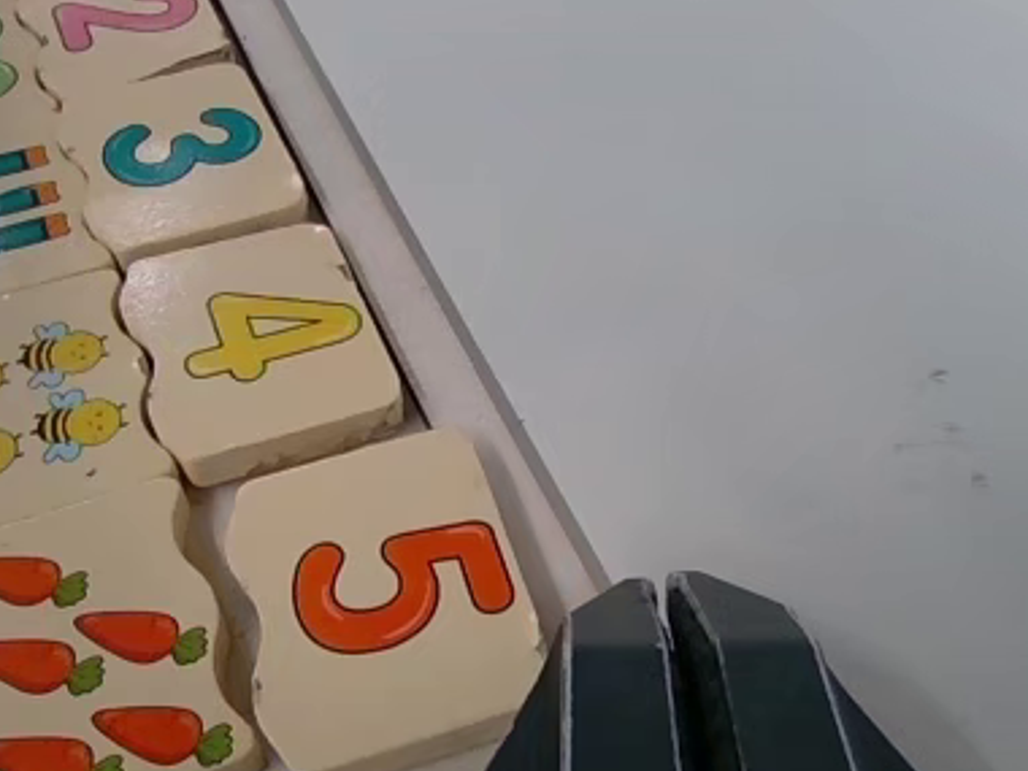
Before the grasp: does the small tile at pixel (377,566) fit within a 5 cm grip aperture? (yes/no)
Answer:
yes
How far back from the lens is the small tile at pixel (377,566)?
Answer:
11.1 cm
